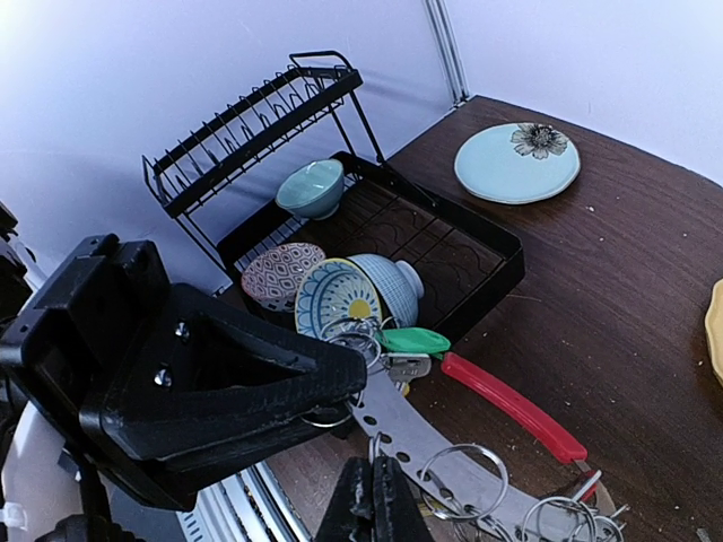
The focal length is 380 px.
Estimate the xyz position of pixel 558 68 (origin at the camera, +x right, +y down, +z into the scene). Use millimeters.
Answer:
(323, -336, 532)

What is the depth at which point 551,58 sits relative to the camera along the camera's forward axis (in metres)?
0.527

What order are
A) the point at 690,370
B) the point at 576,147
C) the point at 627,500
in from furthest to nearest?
the point at 576,147 > the point at 690,370 > the point at 627,500

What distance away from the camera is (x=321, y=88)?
536 millimetres

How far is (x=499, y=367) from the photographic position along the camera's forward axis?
0.382 metres

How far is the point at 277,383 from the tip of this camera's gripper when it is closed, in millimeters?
40

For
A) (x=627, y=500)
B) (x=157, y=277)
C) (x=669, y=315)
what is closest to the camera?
(x=157, y=277)

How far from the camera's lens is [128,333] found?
11.6cm

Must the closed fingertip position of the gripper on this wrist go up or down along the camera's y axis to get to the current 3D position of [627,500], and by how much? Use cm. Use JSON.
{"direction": "down", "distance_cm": 15.7}

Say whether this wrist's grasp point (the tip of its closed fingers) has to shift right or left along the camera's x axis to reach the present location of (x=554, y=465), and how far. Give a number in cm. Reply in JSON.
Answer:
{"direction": "right", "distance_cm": 17.3}

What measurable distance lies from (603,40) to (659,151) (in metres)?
0.194

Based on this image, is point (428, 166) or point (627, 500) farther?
point (428, 166)

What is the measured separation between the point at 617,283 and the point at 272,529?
479 mm

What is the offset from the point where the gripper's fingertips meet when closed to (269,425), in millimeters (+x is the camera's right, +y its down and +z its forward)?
(-31, -7, 15)

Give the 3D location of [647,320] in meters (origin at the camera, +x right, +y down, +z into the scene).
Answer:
(0.309, 0.057, 0.343)

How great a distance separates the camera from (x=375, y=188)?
0.629 meters

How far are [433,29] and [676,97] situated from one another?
1.590ft

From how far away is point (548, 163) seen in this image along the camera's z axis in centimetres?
52.8

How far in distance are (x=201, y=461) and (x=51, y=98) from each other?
1.797 feet

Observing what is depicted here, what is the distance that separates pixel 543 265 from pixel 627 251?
4.49 inches

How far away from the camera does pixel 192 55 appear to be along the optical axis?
0.464 meters

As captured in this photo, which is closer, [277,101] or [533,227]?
[533,227]

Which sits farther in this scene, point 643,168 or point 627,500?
point 643,168

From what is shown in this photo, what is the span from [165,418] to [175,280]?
594 mm

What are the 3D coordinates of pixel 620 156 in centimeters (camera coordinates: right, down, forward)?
(39.9, -17.6, 49.6)

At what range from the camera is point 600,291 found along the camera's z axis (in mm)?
387

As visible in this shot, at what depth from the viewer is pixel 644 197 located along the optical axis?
436 mm
